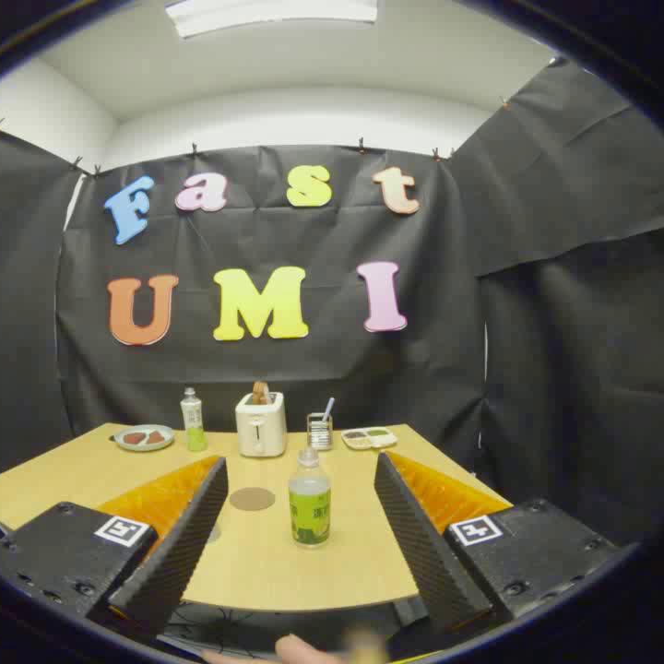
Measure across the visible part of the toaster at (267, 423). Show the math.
Physical size ~ 13.5 cm
Edges: (236, 426), (285, 422)
Size in pixels = sqrt((285 - 236)**2 + (426 - 422)**2) = 49 px
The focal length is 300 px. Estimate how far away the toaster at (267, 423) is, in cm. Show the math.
Depth = focal length * physical size / size in pixels = 300 * 13.5 / 49 = 82.7 cm
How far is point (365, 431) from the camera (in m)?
0.902
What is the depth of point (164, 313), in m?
1.043
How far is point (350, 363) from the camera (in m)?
1.059
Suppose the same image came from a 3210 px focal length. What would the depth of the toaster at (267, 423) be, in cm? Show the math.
Depth = focal length * physical size / size in pixels = 3210 * 13.5 / 49 = 884.4 cm
